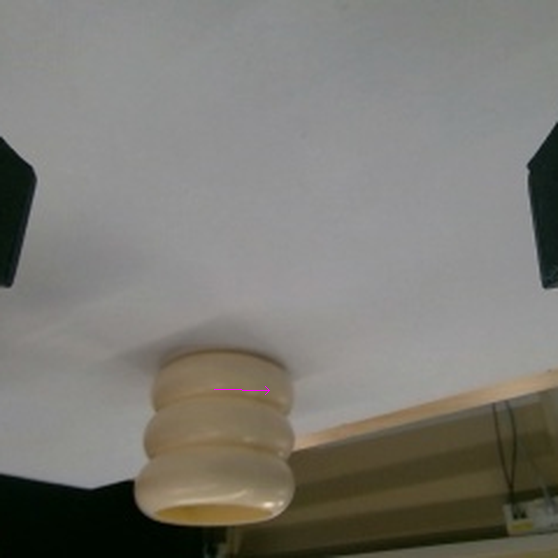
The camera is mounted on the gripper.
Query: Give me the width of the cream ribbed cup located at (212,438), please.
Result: 98 mm
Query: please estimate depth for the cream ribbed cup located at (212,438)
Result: 312 mm
